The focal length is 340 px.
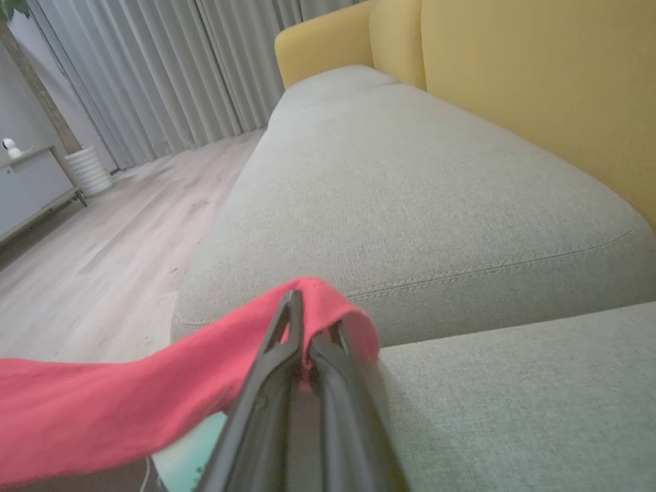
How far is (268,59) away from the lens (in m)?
3.102

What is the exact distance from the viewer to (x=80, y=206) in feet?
8.463

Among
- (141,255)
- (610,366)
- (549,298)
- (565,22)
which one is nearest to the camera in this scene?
(610,366)

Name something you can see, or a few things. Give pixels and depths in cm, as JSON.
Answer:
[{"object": "big sofa", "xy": [445, 206], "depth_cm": 39.6}]

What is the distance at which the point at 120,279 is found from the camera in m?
1.278

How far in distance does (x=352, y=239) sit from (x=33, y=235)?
110.82 inches

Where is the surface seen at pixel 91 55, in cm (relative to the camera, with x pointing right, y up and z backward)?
(-218.2, 177.0, -302.3)

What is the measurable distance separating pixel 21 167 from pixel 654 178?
2.882m

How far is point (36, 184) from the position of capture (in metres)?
2.110

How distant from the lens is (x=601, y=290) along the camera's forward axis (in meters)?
0.327

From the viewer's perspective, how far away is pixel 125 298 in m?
1.131

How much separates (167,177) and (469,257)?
9.065ft

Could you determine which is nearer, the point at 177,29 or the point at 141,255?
the point at 141,255

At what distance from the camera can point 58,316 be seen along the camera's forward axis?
3.776 ft

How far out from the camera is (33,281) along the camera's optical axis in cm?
149.3

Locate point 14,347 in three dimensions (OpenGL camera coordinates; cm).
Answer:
(-109.4, -35.0, -104.1)

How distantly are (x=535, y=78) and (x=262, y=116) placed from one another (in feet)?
10.159

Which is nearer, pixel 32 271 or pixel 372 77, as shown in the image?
pixel 372 77
